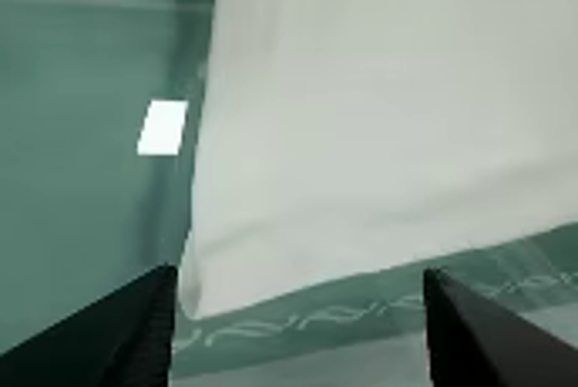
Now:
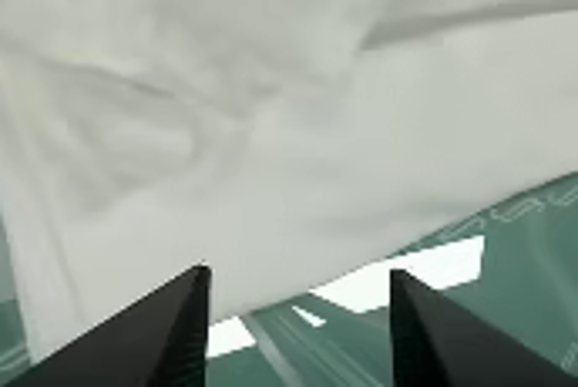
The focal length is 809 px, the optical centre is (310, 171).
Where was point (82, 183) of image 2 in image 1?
out of view
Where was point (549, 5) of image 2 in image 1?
out of view
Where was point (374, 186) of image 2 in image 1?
out of view
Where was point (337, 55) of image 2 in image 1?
out of view
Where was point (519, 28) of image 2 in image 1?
out of view
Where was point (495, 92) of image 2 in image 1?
out of view
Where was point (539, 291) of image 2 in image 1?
out of view
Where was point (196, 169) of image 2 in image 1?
out of view
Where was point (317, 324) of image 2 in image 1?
out of view
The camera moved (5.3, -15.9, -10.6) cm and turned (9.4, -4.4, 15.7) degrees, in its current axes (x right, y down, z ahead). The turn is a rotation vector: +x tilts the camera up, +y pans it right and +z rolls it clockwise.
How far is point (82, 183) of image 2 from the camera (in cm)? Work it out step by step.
Match in image 1: out of view, so can't triangulate
Estimated depth: about 23.6 cm
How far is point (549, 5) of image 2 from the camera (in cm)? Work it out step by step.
Match in image 1: out of view, so can't triangulate
Estimated depth: about 31.2 cm
